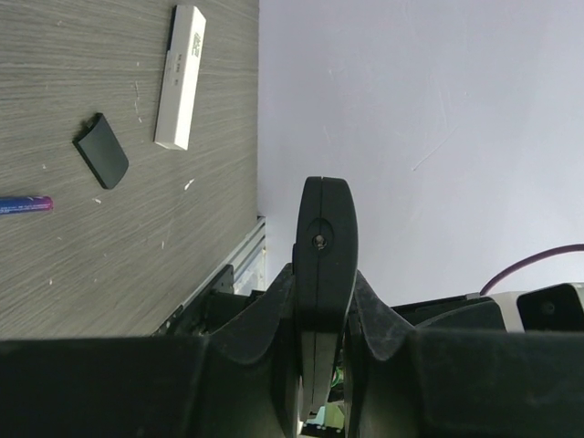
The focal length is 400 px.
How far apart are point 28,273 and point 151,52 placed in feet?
0.781

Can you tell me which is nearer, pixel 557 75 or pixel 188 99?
pixel 188 99

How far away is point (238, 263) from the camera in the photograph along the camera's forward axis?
73.4 centimetres

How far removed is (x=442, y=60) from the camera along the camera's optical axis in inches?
27.06

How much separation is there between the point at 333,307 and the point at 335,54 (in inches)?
28.17

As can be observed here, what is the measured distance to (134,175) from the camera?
40.2 centimetres

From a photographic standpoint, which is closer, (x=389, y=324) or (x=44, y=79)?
(x=389, y=324)

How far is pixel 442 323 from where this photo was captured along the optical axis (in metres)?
0.220

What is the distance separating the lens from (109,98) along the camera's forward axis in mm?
354

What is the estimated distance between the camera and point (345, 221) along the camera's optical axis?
0.089 m

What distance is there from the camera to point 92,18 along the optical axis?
0.326 m

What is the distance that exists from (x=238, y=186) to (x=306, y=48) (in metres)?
0.285

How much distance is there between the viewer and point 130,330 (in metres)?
0.423

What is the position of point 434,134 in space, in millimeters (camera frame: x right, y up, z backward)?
(274, 162, -731)

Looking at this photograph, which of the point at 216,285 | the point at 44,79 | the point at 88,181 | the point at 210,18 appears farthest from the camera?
the point at 216,285

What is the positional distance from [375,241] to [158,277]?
1.598 feet

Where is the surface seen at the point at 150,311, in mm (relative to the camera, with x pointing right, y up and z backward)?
(-158, -104, -456)
